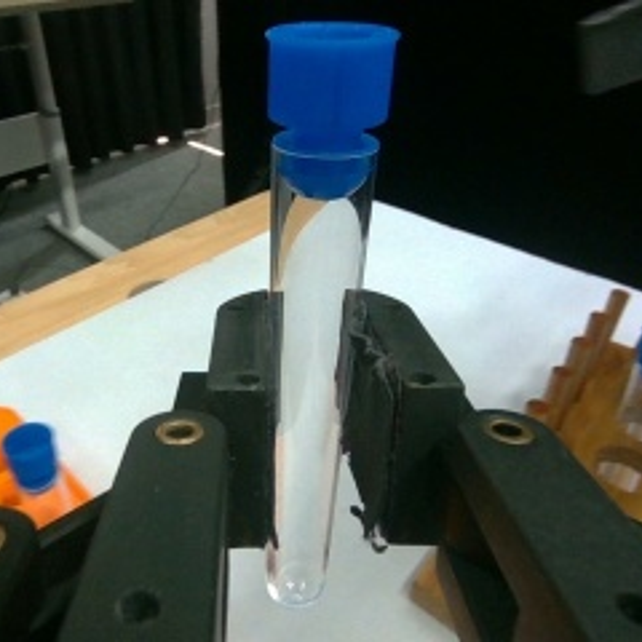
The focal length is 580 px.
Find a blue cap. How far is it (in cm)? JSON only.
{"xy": [28, 442], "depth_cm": 18.2}
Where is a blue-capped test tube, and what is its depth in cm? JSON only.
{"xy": [330, 57], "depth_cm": 5.8}
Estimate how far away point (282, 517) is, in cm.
9.6
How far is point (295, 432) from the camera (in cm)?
8.6
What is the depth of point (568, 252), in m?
0.963
